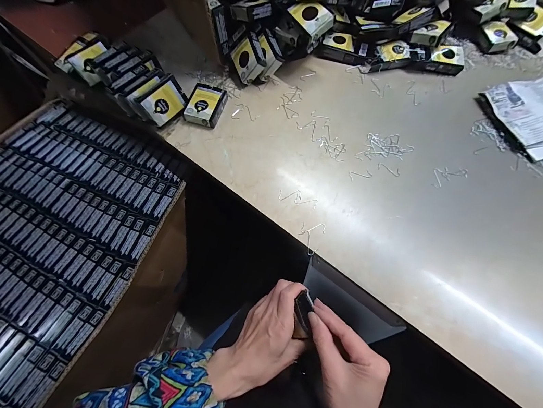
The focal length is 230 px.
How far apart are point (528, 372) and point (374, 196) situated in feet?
0.883

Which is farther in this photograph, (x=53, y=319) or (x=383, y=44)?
(x=383, y=44)

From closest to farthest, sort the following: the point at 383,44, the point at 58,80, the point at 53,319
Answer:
the point at 53,319 → the point at 383,44 → the point at 58,80

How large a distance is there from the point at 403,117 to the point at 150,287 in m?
0.565

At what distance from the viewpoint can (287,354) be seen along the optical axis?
283mm

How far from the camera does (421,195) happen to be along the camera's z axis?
1.154 feet

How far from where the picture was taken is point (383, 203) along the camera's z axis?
0.350 metres

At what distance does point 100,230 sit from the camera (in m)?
0.393

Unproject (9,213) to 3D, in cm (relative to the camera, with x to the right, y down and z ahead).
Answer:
(-47.7, 1.7, 41.7)

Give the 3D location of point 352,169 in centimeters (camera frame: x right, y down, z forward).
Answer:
(13.1, -5.6, 37.0)

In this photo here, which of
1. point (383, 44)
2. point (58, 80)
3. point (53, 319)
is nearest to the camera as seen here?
point (53, 319)

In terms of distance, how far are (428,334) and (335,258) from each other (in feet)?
0.462

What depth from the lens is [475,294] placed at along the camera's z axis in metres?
0.301

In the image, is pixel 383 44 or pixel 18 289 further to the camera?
pixel 383 44

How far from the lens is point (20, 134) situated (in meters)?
0.466

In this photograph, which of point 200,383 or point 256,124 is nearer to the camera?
point 200,383

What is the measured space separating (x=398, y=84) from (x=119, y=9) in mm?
648

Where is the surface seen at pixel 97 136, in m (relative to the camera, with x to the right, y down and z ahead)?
(-0.354, -0.137, 0.466)

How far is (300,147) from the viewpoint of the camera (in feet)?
1.266

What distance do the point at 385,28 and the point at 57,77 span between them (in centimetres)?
84.8

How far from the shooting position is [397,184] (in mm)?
360

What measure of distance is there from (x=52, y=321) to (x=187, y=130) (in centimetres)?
36.3

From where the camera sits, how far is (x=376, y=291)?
306mm
